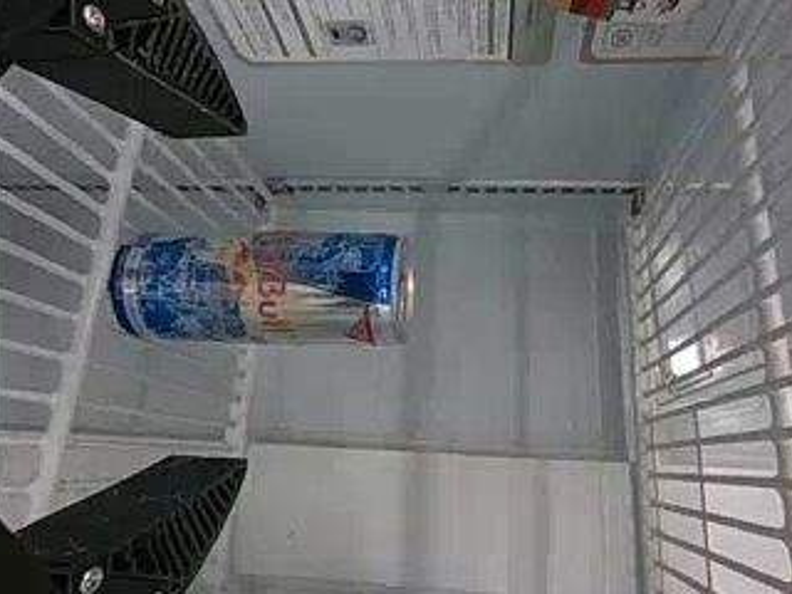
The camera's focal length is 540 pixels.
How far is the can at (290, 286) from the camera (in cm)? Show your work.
Real size ≈ 13.5 cm
Opposite edges: (110, 284), (411, 288)
Size in pixels = sqrt((411 - 110)^2 + (288 - 284)^2) = 301 px
Distance = focal length * real size / size in pixels = 540 * 13.5 / 301 = 24.2 cm
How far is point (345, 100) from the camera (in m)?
0.313
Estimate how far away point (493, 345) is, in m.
0.404
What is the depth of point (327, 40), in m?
0.269
